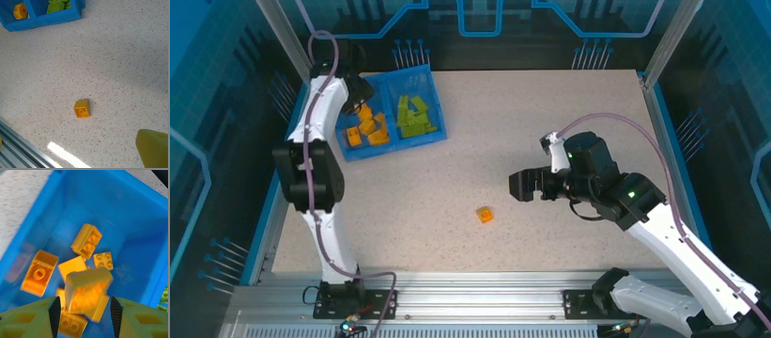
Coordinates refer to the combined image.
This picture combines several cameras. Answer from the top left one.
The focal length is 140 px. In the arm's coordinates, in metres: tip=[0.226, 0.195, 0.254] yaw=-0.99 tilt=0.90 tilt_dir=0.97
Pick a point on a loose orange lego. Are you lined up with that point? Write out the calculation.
Loose orange lego: pixel (82, 108)
Going straight down, the gripper lands at: (115, 135)
Gap right in the picture ~ -0.068 m
Gap up in the picture ~ 0.061 m
Picture right, in the arm's axes = (cos(yaw), sin(yaw)) = (cos(-0.99), sin(-0.99)) = (0.549, -0.836)
Picture up, in the arm's axes = (-sin(yaw), cos(yaw)) = (0.836, 0.549)
Move = gap right * picture right + gap up * picture up = -0.068 * (0.549, -0.836) + 0.061 * (0.836, 0.549) = (0.014, 0.090) m
Goal = tip + move = (0.226, 0.195) + (0.014, 0.090) = (0.240, 0.285) m
Length of the move = sqrt(0.014**2 + 0.090**2) = 0.091 m
Lined up (within 0.02 m)? 0.091 >= 0.02, so no
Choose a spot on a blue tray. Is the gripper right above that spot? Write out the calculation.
Blue tray: pixel (41, 19)
Going straight down, the gripper lands at: (115, 135)
Gap right in the picture ~ -0.178 m
Gap up in the picture ~ 0.352 m
Picture right, in the arm's axes = (cos(yaw), sin(yaw)) = (cos(-0.99), sin(-0.99)) = (0.549, -0.836)
Picture up, in the arm's axes = (-sin(yaw), cos(yaw)) = (0.836, 0.549)
Move = gap right * picture right + gap up * picture up = -0.178 * (0.549, -0.836) + 0.352 * (0.836, 0.549) = (0.197, 0.342) m
Goal = tip + move = (0.226, 0.195) + (0.197, 0.342) = (0.423, 0.537) m
Length of the move = sqrt(0.197**2 + 0.342**2) = 0.395 m
Lined up (within 0.02 m)? 0.395 >= 0.02, so no
